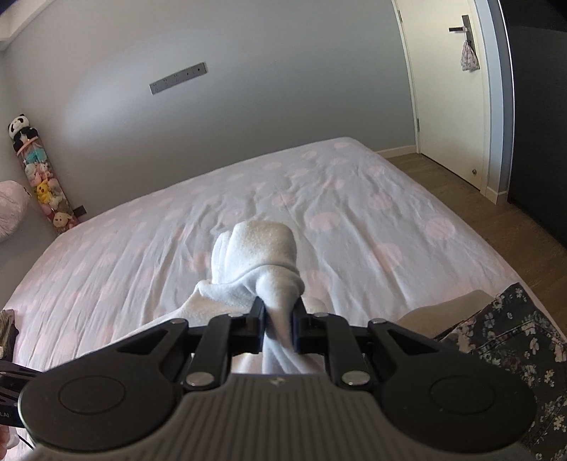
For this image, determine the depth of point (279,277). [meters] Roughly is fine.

0.13 m.

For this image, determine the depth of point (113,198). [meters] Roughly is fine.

1.99 m.

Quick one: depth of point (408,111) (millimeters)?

1788 mm.

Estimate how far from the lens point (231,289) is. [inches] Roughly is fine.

6 in.

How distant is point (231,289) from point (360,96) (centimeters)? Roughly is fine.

204 cm.

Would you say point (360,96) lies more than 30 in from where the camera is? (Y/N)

Y.

